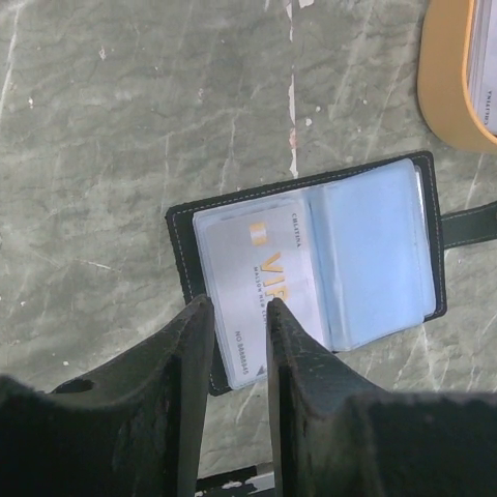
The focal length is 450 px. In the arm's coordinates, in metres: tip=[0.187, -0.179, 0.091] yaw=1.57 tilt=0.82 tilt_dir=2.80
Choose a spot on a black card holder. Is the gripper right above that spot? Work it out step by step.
Black card holder: at (486, 223)
Going straight down, the gripper lands at: (190, 266)
Offset right in the image ≈ 0.190 m
Offset up in the image ≈ 0.020 m
Image right, in the arm's axes = (cos(yaw), sin(yaw)) = (cos(1.57), sin(1.57)) = (0.001, 1.000)
Image up, in the arm's axes = (-sin(yaw), cos(yaw)) = (-1.000, 0.001)
Move = offset right × image right + offset up × image up = 0.190 × (0.001, 1.000) + 0.020 × (-1.000, 0.001) = (-0.020, 0.190) m
Goal = tip + move = (0.187, -0.179) + (-0.020, 0.190) = (0.167, 0.011) m
Distance to move = √((-0.020)² + 0.190²) = 0.191 m
Lined up (within 0.02 m)? 0.191 ≥ 0.02, so no
